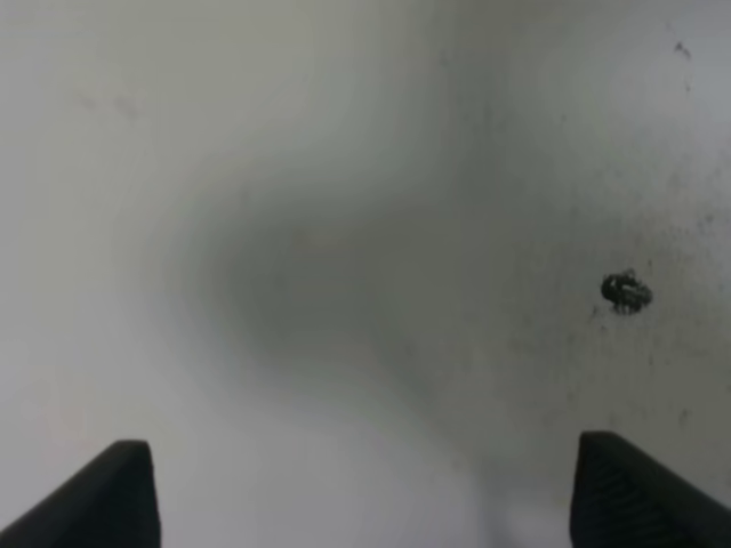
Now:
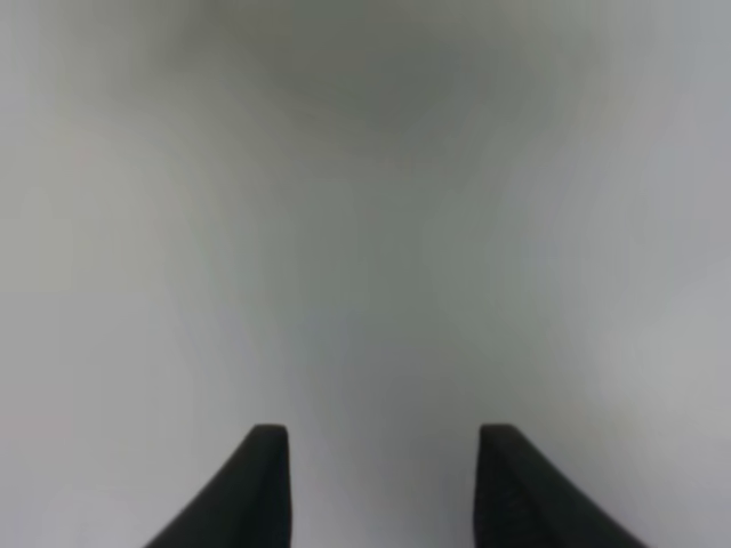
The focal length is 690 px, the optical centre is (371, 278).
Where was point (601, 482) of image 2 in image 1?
out of view
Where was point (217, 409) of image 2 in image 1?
out of view
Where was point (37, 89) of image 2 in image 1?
out of view
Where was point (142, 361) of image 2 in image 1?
out of view
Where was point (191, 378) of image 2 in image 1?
out of view
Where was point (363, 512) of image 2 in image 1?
out of view
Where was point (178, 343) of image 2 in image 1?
out of view
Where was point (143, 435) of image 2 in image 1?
out of view
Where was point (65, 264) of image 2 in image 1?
out of view
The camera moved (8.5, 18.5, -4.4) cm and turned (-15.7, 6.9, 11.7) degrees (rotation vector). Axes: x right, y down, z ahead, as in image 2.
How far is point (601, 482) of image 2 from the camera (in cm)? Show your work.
Same point in image 1: out of view, so can't triangulate
Estimated depth ≈ 25.8 cm
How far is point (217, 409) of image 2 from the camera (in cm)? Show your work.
Same point in image 1: out of view, so can't triangulate
Estimated depth ≈ 28.3 cm
